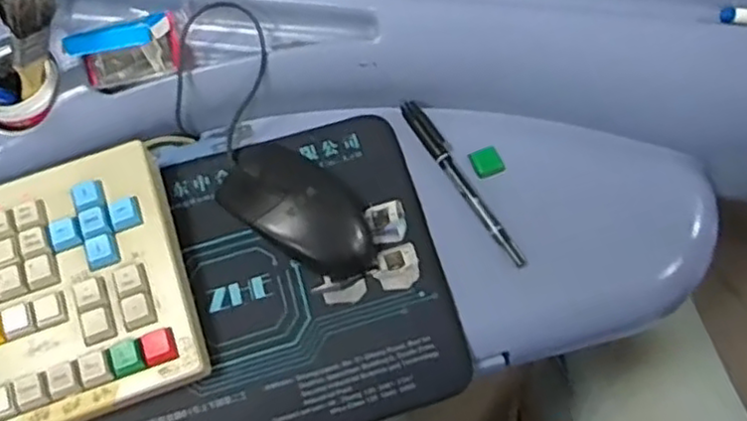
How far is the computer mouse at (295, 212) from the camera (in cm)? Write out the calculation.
Edges: (230, 169), (374, 265)
Actual size ≈ 11.4 cm
Size in the image = √((374 − 230)² + (265 − 169)²) = 173 px
Focal length ≈ 700 px
Distance = focal length × actual size / size in the image = 700 × 11.4 / 173 = 46.1 cm
